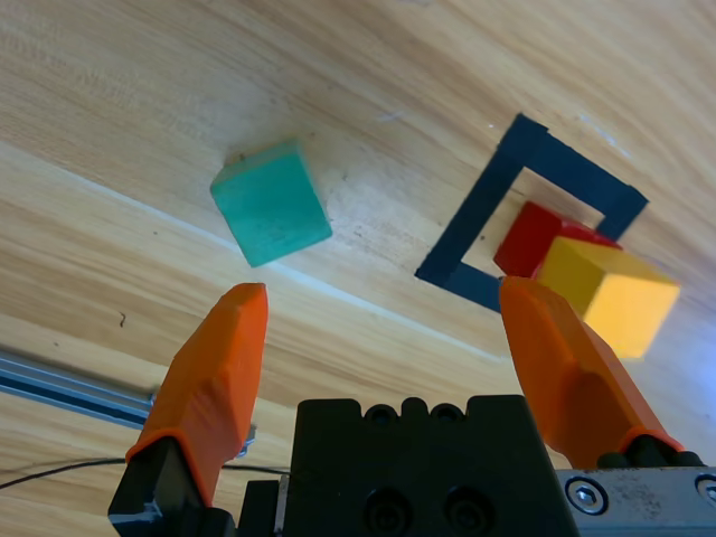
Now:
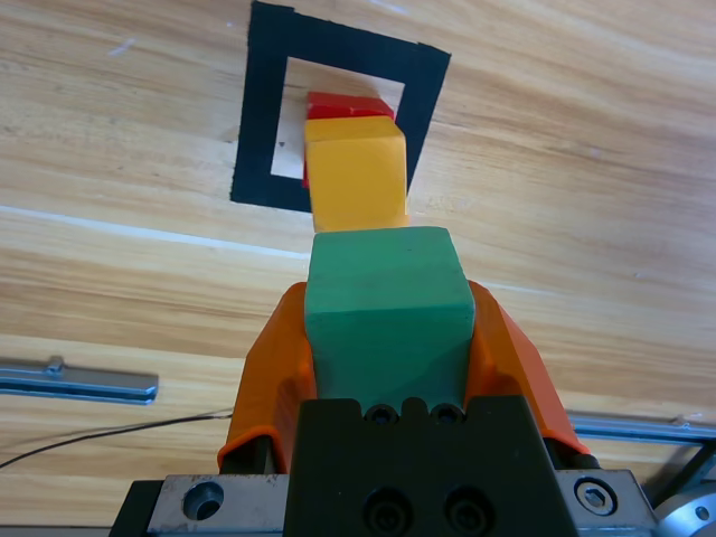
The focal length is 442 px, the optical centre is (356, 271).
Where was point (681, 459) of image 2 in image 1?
out of view
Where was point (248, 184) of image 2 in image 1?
[437, 265]
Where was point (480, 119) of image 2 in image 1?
[648, 259]
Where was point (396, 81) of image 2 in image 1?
[599, 211]
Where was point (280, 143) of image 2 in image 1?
[481, 237]
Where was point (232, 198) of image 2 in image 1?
[416, 273]
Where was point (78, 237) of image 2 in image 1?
[251, 274]
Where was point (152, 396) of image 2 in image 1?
[246, 448]
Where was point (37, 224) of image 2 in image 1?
[218, 251]
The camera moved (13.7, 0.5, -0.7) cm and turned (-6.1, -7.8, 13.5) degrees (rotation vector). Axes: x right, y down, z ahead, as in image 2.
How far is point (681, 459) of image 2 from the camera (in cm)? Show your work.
In image 1: out of view, so can't triangulate
Estimated depth: about 44.2 cm
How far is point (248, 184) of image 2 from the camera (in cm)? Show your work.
In image 1: (437, 265)
Lens distortion: small
Without the rotation = (437, 265) rotated by (6.1, 7.8, -13.5) degrees = (492, 190)
Shift in x = 492 - 248 = 244 px
Pixels from centre = 492 - 356 = 136 px
Depth = (focal length * move right - pixels from centre * move ahead) / shift = (442 * 13.7 - 136 * (-0.7)) / 244 = (6055.4 - (-95.2)) / 244 = 6150.6 / 244 = 25.2 cm
